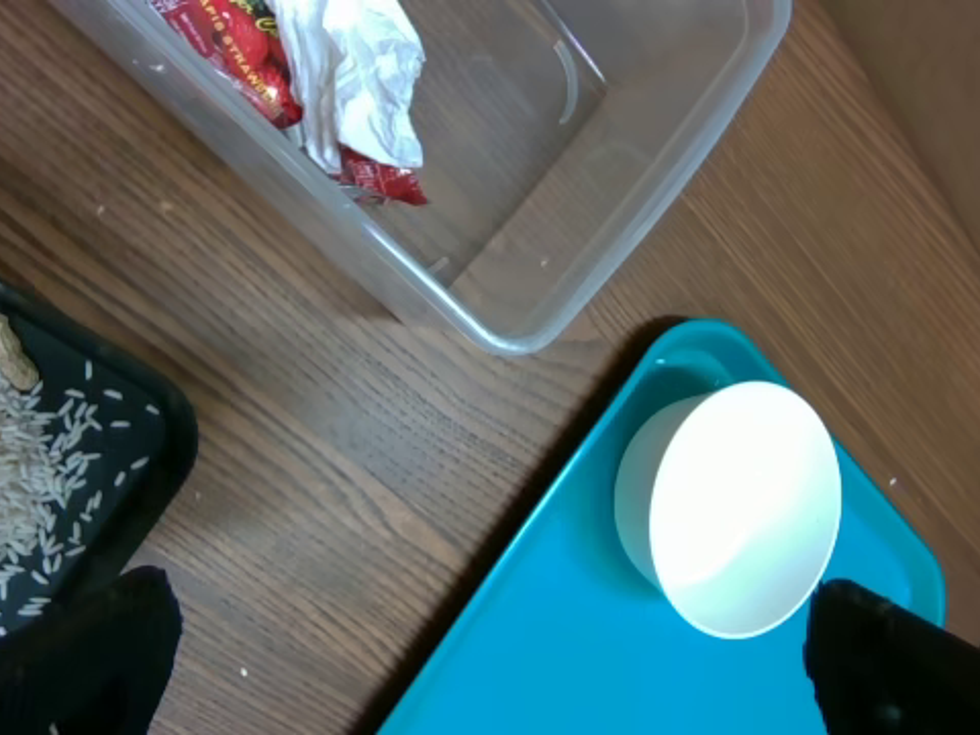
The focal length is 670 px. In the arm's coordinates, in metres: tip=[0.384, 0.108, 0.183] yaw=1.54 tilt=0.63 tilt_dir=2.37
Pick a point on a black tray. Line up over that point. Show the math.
Black tray: pixel (64, 348)
Spot straight below the gripper: (284, 447)
Gap right in the image ≈ -0.075 m
Gap up in the image ≈ 0.038 m
Image right, in the arm's axes = (cos(yaw), sin(yaw)) = (cos(1.54), sin(1.54)) = (0.031, 1.000)
Image up, in the arm's axes = (-sin(yaw), cos(yaw)) = (-1.000, 0.031)
Move = gap right × image right + gap up × image up = -0.075 × (0.031, 1.000) + 0.038 × (-1.000, 0.031) = (-0.040, -0.074) m
Goal = tip + move = (0.384, 0.108) + (-0.040, -0.074) = (0.344, 0.034) m
Distance to move = √((-0.040)² + (-0.074)²) = 0.084 m
Lined up already (within 0.02 m)? 0.084 ≥ 0.02, so no
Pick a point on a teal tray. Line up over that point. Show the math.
Teal tray: pixel (566, 656)
Spot straight below the gripper: (284, 447)
Gap right in the image ≈ 0.132 m
Gap up in the image ≈ -0.109 m
Image right, in the arm's axes = (cos(yaw), sin(yaw)) = (cos(1.54), sin(1.54)) = (0.031, 1.000)
Image up, in the arm's axes = (-sin(yaw), cos(yaw)) = (-1.000, 0.031)
Move = gap right × image right + gap up × image up = 0.132 × (0.031, 1.000) + (-0.109) × (-1.000, 0.031) = (0.113, 0.129) m
Goal = tip + move = (0.384, 0.108) + (0.113, 0.129) = (0.497, 0.237) m
Distance to move = √(0.113² + 0.129²) = 0.171 m
Lined up already (within 0.02 m)? 0.171 ≥ 0.02, so no
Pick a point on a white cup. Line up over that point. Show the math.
White cup: pixel (729, 476)
Spot straight below the gripper: (284, 447)
Gap right in the image ≈ 0.220 m
Gap up in the image ≈ -0.024 m
Image right, in the arm's axes = (cos(yaw), sin(yaw)) = (cos(1.54), sin(1.54)) = (0.031, 1.000)
Image up, in the arm's axes = (-sin(yaw), cos(yaw)) = (-1.000, 0.031)
Move = gap right × image right + gap up × image up = 0.220 × (0.031, 1.000) + (-0.024) × (-1.000, 0.031) = (0.031, 0.219) m
Goal = tip + move = (0.384, 0.108) + (0.031, 0.219) = (0.415, 0.327) m
Distance to move = √(0.031² + 0.219²) = 0.221 m
Lined up already (within 0.02 m)? 0.221 ≥ 0.02, so no
